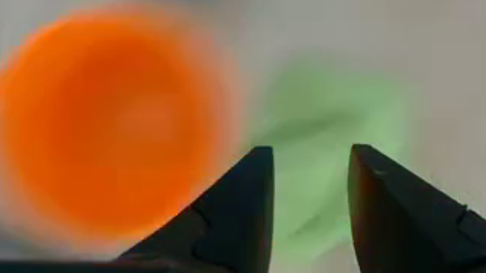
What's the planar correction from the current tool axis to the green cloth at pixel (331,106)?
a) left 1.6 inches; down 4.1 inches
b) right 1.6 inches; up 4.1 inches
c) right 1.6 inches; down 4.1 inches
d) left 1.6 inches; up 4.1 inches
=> c) right 1.6 inches; down 4.1 inches
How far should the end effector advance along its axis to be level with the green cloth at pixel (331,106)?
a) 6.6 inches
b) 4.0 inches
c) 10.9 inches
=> c) 10.9 inches
